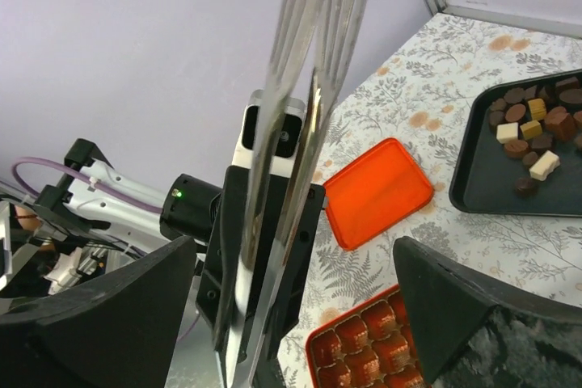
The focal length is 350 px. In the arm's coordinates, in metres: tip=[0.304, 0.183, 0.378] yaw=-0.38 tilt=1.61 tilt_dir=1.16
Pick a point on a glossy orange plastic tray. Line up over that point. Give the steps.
Glossy orange plastic tray: at (360, 352)
Spot straight below the gripper: below the picture
Gap right in the picture ≈ -0.146 m
Gap up in the picture ≈ 0.074 m
Picture right, in the arm's axes = (cos(yaw), sin(yaw)) = (cos(-0.38), sin(-0.38)) = (0.929, -0.371)
Picture up, in the arm's axes = (-sin(yaw), cos(yaw)) = (0.371, 0.929)
Move = gap right × picture right + gap up × picture up = -0.146 × (0.929, -0.371) + 0.074 × (0.371, 0.929) = (-0.108, 0.123) m
Goal = tip + move = (0.304, 0.183) + (-0.108, 0.123) = (0.196, 0.306) m
Distance to move = √((-0.108)² + 0.123²) = 0.164 m
Lined up already (within 0.02 m)? 0.164 ≥ 0.02, so no
